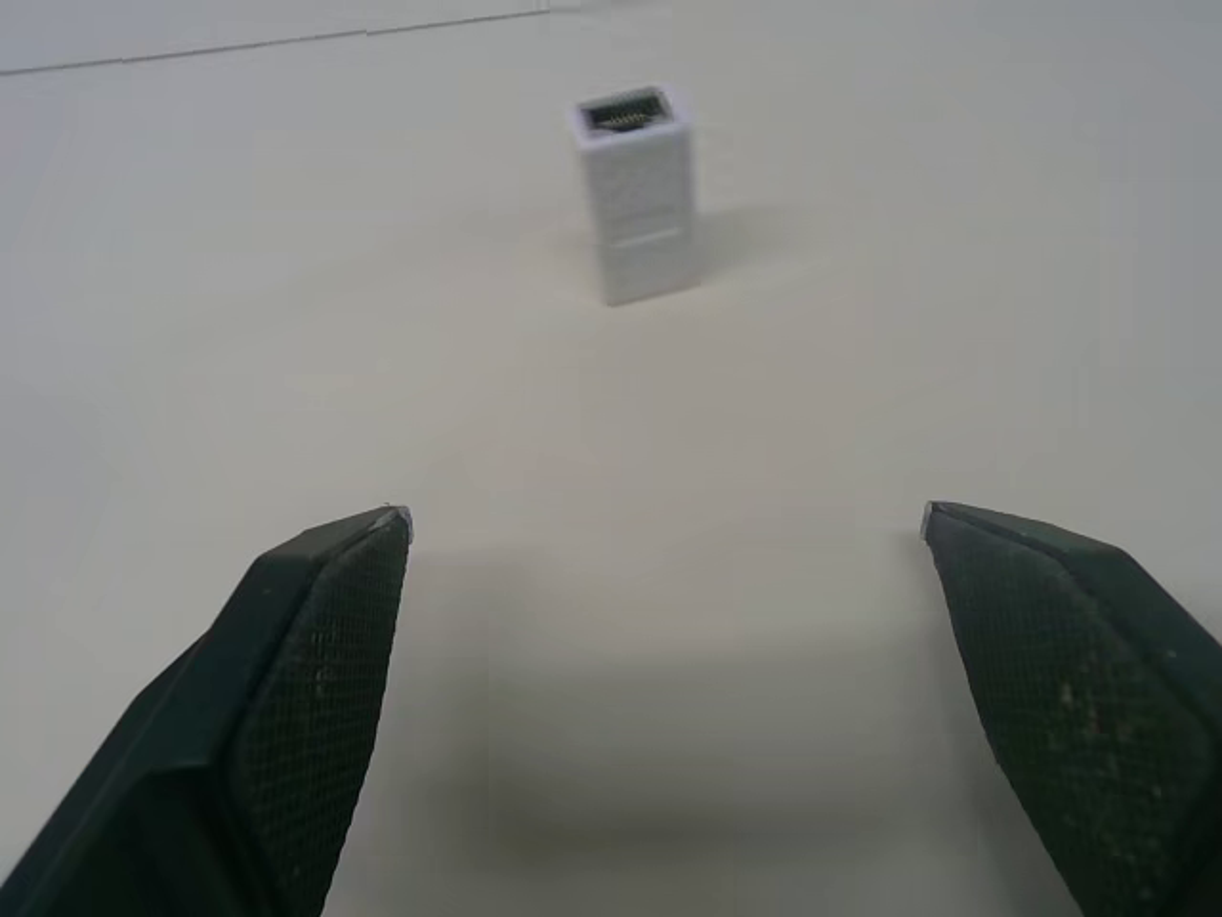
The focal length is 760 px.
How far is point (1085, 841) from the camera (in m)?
0.066
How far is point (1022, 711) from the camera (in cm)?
7.6
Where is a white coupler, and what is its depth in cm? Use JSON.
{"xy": [634, 170], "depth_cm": 12.0}
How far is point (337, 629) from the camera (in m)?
0.074
